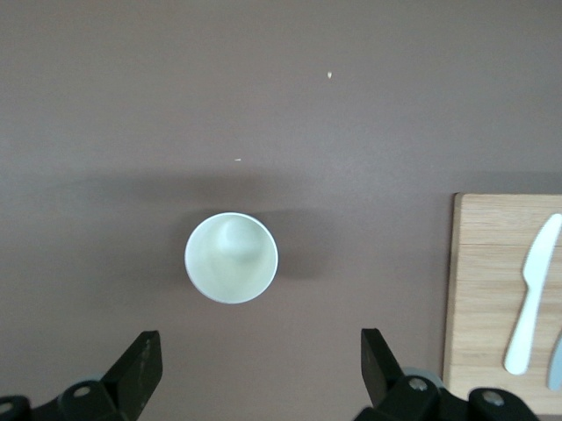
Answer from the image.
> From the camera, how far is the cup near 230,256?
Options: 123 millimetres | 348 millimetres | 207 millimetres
348 millimetres
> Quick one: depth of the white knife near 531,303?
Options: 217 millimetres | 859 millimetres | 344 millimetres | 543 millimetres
344 millimetres
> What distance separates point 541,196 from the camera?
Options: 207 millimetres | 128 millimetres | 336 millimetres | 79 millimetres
336 millimetres
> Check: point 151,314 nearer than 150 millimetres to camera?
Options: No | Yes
No
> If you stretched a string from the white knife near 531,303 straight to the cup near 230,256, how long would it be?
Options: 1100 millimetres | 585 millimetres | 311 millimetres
311 millimetres
